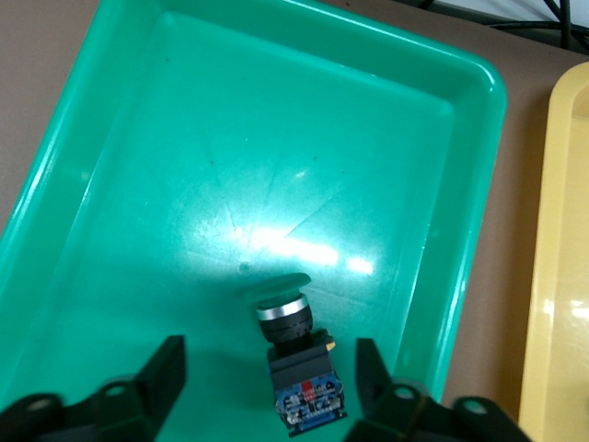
how far the green tray @ (234, 143) from gripper fingers
A rough figure will do. Tell me briefly.
Around 13 centimeters, I'd say.

how far the yellow tray @ (555, 393) from gripper fingers
A rough figure will do. Tell me briefly.
Around 19 centimeters, I'd say.

